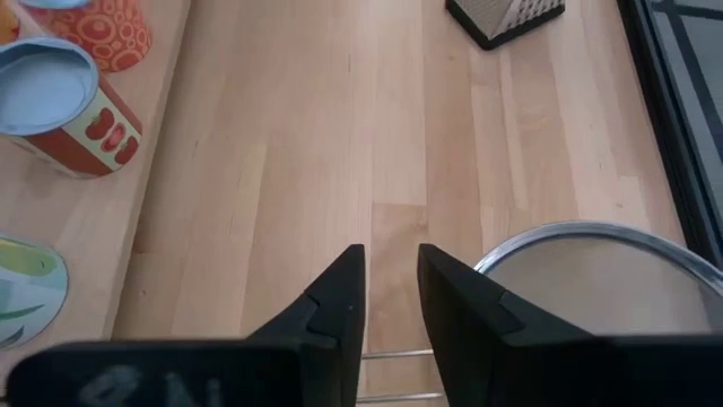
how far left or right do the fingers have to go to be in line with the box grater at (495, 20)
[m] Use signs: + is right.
0.122
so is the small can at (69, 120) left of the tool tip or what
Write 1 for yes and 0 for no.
1
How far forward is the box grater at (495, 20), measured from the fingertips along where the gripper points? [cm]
30.2
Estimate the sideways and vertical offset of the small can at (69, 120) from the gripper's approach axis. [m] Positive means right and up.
[-0.167, 0.029]
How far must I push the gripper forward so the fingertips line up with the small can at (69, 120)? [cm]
10.1
